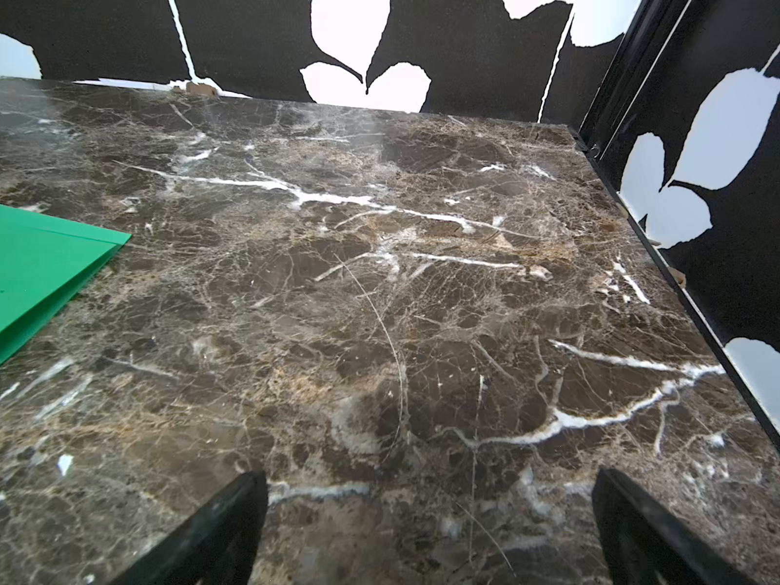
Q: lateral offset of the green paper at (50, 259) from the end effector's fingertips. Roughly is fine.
22 cm to the left

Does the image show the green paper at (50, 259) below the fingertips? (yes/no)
no

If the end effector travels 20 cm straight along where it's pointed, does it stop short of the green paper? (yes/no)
no

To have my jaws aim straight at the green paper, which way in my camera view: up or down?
up

